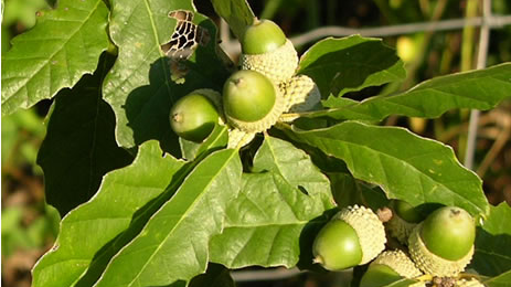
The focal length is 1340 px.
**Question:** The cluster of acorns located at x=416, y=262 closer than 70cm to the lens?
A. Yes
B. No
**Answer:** A. Yes

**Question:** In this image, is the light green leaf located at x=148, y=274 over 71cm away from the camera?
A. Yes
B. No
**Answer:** B. No

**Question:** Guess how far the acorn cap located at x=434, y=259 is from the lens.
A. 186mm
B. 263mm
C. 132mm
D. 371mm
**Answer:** D. 371mm

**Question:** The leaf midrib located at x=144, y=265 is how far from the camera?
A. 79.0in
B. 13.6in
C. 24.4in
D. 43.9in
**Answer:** B. 13.6in

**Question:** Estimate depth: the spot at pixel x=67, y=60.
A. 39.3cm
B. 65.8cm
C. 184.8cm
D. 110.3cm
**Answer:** A. 39.3cm

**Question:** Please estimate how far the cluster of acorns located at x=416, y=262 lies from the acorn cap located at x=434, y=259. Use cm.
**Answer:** 0.8cm

